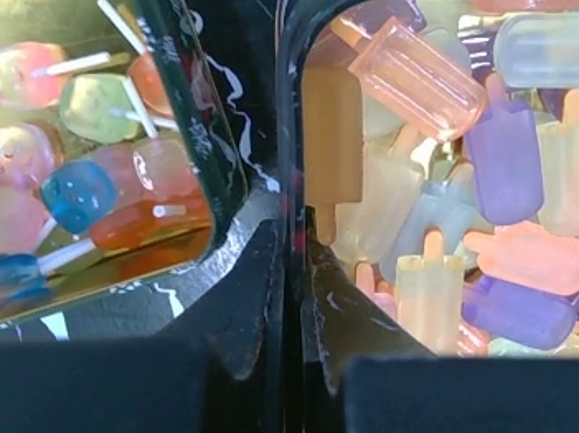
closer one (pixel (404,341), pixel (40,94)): pixel (404,341)
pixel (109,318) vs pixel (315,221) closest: pixel (315,221)
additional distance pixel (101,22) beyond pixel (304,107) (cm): 7
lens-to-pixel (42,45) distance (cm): 20
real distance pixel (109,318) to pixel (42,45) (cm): 10
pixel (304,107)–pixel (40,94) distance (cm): 11
